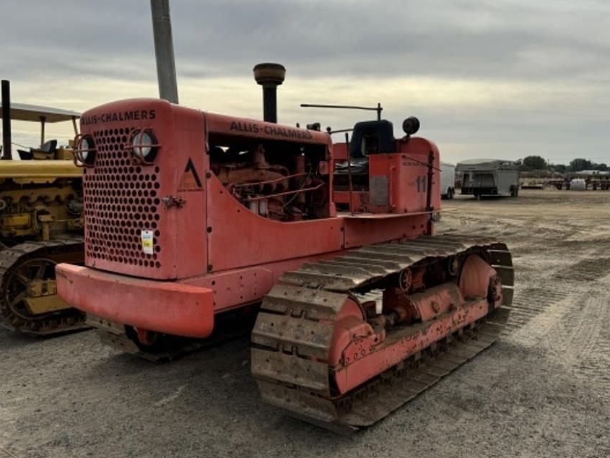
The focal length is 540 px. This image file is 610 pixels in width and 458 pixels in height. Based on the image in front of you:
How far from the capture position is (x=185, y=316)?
10.8ft

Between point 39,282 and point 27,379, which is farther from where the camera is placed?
point 39,282

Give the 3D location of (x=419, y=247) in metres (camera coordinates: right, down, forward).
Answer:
(0.98, 0.16, 4.67)

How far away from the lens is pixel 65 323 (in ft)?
20.5

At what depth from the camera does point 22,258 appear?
19.9 ft

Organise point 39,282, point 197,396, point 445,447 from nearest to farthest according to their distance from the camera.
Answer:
point 445,447 → point 197,396 → point 39,282

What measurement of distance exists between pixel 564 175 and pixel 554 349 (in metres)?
71.9

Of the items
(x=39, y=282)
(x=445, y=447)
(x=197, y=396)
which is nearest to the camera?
(x=445, y=447)

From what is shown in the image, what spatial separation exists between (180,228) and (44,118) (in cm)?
671

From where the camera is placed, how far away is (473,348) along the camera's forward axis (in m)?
5.16

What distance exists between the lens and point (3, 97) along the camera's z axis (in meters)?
7.46

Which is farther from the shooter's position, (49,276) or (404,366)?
(49,276)

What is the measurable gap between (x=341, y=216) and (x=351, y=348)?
1.63 metres

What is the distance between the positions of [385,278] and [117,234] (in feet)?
6.82

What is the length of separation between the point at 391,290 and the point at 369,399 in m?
1.06

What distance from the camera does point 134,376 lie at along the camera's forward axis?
4.69 meters

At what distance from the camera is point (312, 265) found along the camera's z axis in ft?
13.1

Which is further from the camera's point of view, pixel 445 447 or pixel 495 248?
pixel 495 248

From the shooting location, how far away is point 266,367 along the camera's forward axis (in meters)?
3.44

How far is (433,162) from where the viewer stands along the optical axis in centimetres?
590

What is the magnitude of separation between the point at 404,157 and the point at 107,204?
115 inches

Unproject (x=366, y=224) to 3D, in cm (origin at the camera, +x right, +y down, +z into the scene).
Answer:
(58, -5, 513)

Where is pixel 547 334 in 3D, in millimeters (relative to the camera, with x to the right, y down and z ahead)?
(2575, 1121, 5811)
